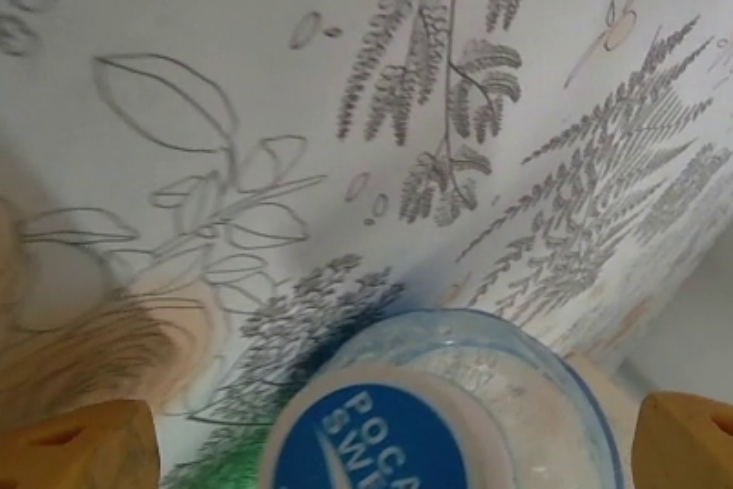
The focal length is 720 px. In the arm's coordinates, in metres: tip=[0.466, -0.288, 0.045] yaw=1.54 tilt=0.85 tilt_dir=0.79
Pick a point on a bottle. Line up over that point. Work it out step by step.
Bottle: pixel (442, 466)
Going straight down, the gripper lands at: (393, 428)
Offset right in the image ≈ 0.001 m
Offset up in the image ≈ 0.005 m (measured parallel to the ground, though from here the point appears below the landing spot)
Image right, in the arm's axes = (cos(yaw), sin(yaw)) = (cos(1.54), sin(1.54)) = (0.031, 1.000)
Image up, in the arm's axes = (-sin(yaw), cos(yaw)) = (-1.000, 0.031)
Move = offset right × image right + offset up × image up = 0.001 × (0.031, 1.000) + 0.005 × (-1.000, 0.031) = (-0.005, 0.001) m
New position = tip + move = (0.466, -0.288) + (-0.005, 0.001) = (0.461, -0.287) m
Distance to move = √((-0.005)² + 0.001²) = 0.005 m
Lined up already (within 0.02 m)? 0.005 < 0.02, so yes
